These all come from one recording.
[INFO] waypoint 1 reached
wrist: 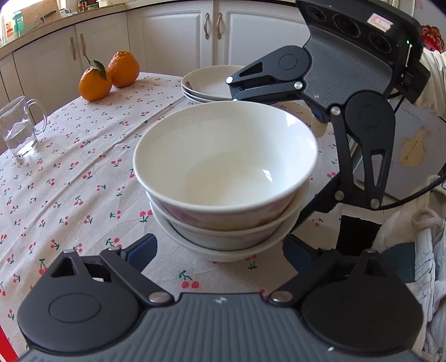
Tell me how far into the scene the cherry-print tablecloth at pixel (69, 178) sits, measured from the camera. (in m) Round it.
0.22m
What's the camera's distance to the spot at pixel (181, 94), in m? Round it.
0.39m
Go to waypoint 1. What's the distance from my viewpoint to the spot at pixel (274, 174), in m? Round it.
0.15m
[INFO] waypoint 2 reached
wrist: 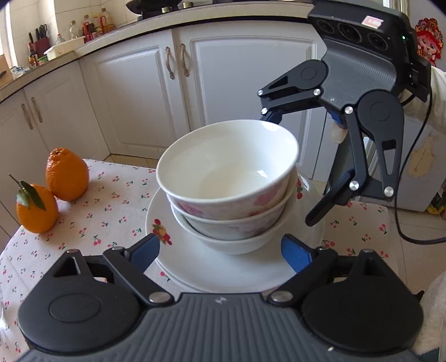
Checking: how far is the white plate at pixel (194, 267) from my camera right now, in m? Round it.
0.19m
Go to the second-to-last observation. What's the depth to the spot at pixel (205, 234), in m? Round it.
0.10m
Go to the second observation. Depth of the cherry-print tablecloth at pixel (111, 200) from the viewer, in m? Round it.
0.30m
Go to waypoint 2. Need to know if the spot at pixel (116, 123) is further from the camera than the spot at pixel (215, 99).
Yes
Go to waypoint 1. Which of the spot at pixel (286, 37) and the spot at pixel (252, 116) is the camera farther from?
The spot at pixel (286, 37)
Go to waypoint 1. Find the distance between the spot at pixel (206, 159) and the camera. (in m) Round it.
0.17m
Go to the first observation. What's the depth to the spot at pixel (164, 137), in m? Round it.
0.15m
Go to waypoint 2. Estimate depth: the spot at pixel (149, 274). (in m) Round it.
0.21m
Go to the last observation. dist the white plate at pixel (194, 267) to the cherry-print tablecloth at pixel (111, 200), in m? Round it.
0.19m
